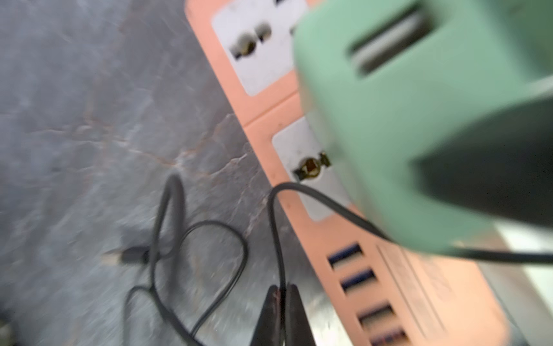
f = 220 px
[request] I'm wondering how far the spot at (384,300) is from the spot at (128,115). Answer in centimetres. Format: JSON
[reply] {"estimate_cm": 15.7}
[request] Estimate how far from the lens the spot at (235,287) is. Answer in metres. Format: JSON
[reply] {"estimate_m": 0.120}
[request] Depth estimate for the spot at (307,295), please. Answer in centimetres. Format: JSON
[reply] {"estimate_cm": 11.2}
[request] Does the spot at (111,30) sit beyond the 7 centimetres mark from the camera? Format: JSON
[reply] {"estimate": true}
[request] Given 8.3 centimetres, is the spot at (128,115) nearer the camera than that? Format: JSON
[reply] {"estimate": false}
